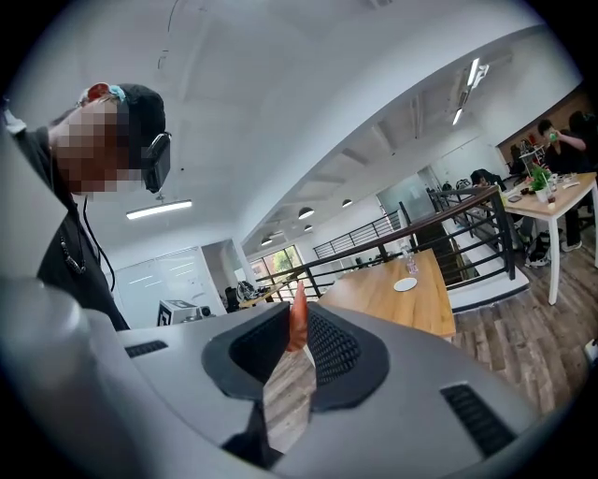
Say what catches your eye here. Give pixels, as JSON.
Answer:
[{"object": "orange shrimp", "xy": [297, 314]}]

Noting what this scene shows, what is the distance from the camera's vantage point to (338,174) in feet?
17.809

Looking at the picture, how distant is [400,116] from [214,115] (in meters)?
4.544

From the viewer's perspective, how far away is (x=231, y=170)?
111.33 inches

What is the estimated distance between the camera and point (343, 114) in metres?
1.193

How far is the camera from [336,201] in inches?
286.57

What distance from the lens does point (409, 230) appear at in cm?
113.2

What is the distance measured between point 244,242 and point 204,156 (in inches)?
91.94

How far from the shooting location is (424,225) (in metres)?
1.023

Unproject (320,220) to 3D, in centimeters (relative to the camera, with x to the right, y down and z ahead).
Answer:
(118.5, -82.4, 836.8)

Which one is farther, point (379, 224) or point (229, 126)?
point (379, 224)

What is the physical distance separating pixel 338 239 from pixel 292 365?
6.950 meters

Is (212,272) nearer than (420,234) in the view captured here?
No

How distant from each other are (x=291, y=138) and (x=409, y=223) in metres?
5.602

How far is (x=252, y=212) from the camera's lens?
291.5 cm

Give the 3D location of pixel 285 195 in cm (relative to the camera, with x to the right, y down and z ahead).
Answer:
(-22.3, -59.1, 209.2)

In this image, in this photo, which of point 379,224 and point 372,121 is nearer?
point 372,121

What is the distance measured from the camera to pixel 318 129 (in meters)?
1.462
